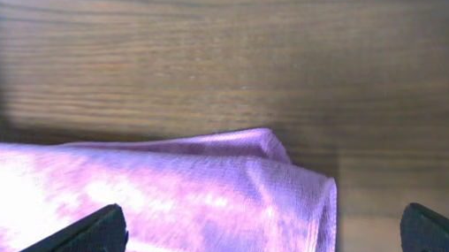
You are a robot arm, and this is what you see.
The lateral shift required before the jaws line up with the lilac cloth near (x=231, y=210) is 0.017 meters to the left.
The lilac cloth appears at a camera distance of 0.168 meters.
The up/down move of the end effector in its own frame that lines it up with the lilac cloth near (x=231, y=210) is 0.046 meters down.
